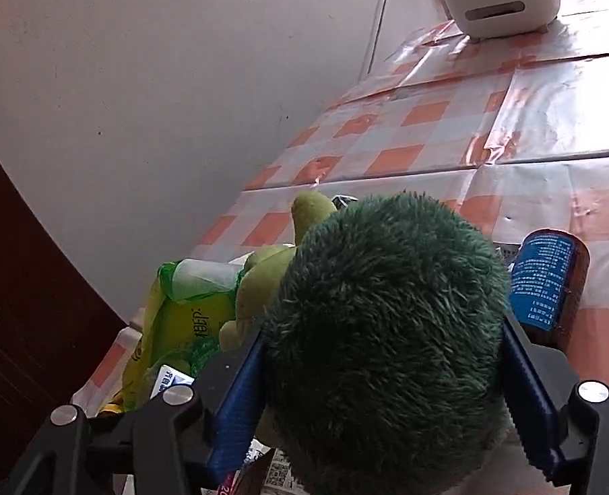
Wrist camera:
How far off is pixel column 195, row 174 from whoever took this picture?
roughly 735 mm
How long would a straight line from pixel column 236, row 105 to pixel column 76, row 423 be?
roughly 783 mm
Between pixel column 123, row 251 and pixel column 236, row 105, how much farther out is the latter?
roughly 133 mm
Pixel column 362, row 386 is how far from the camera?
roughly 89 mm
